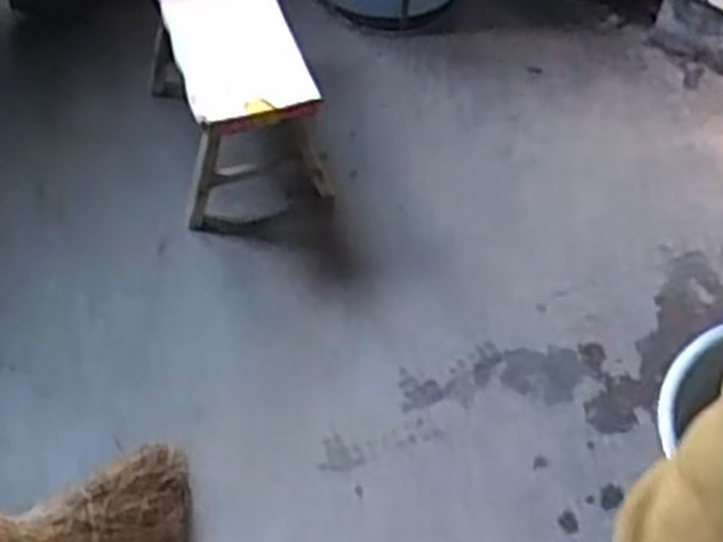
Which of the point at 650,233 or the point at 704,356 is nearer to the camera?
the point at 704,356

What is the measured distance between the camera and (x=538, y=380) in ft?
4.339

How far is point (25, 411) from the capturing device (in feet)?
4.224

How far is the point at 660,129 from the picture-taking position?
163.7 cm

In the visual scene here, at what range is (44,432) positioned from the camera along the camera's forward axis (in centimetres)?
127.2

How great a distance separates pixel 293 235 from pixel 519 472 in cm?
46.1

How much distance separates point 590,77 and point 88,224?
2.797 feet

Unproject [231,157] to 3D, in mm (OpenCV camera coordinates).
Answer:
(-184, -161, 1436)

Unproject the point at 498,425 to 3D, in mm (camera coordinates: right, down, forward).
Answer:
(167, 189, 1282)

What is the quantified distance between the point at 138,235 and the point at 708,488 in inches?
48.23

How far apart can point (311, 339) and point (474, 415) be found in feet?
0.751

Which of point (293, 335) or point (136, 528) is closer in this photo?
point (136, 528)

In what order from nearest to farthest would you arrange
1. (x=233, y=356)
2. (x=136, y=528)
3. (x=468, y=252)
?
(x=136, y=528), (x=233, y=356), (x=468, y=252)

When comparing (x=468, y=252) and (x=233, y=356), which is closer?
(x=233, y=356)

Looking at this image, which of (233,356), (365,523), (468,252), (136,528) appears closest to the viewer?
(136,528)

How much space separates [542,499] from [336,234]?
0.470m

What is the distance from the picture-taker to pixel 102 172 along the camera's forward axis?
4.899 ft

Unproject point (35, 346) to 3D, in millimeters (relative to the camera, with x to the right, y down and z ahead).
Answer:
(-431, 101, 1329)

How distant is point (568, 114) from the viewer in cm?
167.1

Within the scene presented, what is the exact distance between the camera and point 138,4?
66.08 inches

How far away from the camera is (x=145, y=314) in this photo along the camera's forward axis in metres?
1.360

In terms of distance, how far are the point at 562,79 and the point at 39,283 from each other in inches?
35.73

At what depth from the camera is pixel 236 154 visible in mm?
1436
